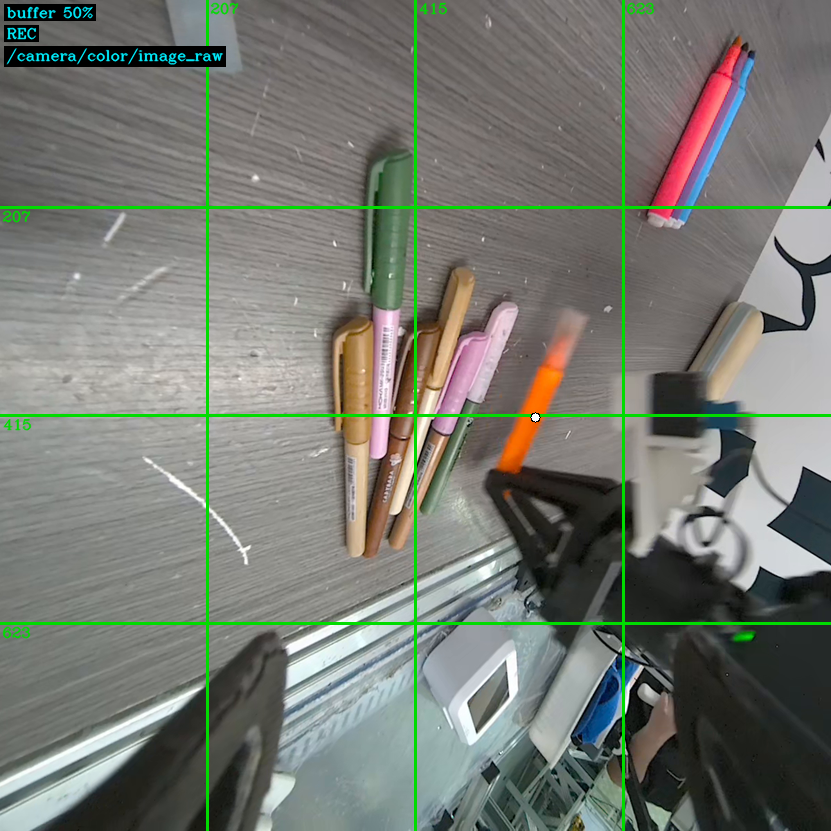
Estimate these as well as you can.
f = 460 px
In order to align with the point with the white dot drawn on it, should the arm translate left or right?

right

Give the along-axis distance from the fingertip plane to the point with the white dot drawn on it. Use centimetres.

21.3 centimeters

